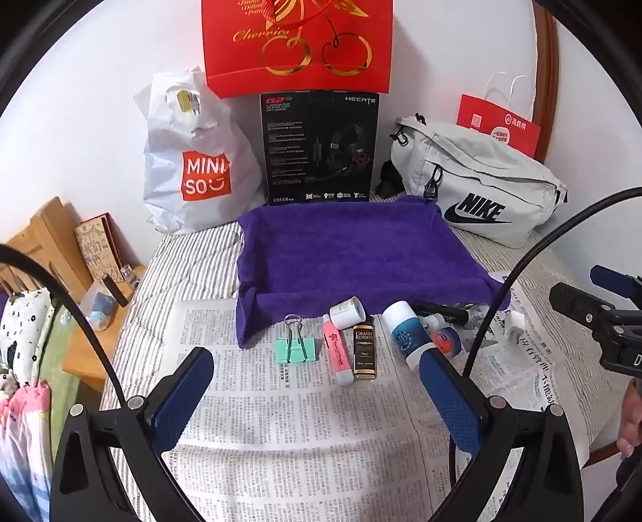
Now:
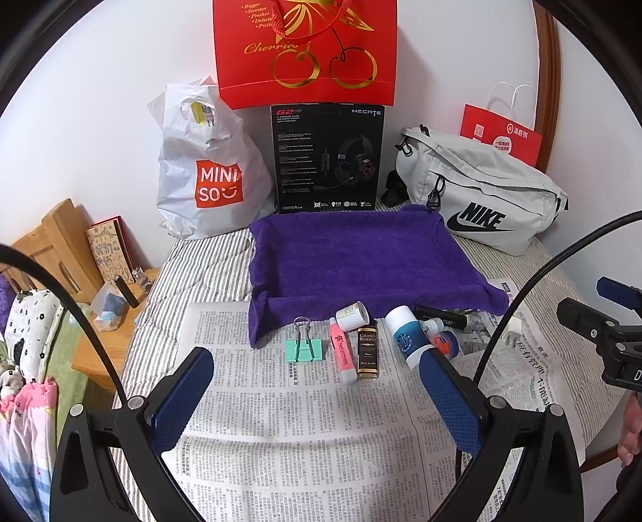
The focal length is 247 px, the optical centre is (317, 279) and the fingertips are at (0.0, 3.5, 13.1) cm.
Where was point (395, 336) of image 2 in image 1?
[393, 334]
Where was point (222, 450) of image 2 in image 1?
[211, 459]
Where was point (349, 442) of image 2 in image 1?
[346, 449]
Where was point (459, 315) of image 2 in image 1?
[460, 310]
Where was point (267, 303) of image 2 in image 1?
[255, 300]
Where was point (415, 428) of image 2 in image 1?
[417, 433]
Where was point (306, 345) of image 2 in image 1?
[298, 345]
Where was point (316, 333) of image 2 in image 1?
[308, 332]
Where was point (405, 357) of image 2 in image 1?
[404, 357]
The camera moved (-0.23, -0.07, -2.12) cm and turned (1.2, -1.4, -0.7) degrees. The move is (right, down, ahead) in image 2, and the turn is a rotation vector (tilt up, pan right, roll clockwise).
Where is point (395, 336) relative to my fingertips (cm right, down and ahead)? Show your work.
Match in image 1: (393, 334)
Lens distortion: small
Corrected for the turn = (393, 334) rotated by (-1.2, 1.4, 0.7) degrees = (399, 341)
Disparity in y = 341 - 336 = 5 px, too small to triangulate
Depth by eye ≈ 27.5 cm
Right of the camera ≈ 9.2 cm
Down from the camera ≈ 6.8 cm
Offset = (right, down, depth) - fingertips = (9.2, 6.8, 27.5) - (0.0, 3.5, 13.1) = (9.2, 3.3, 14.4) cm
Is that point where the fingertips would close? no
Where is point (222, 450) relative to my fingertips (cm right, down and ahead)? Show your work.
Match in image 1: (211, 459)
Lens distortion: too large to triangulate
Depth by eye ≈ 19.1 cm
Right of the camera ≈ -9.6 cm
Down from the camera ≈ 17.3 cm
Offset = (right, down, depth) - fingertips = (-9.6, 17.3, 19.1) - (0.0, 3.5, 13.1) = (-9.6, 13.8, 6.0) cm
Is that point where the fingertips would close? no
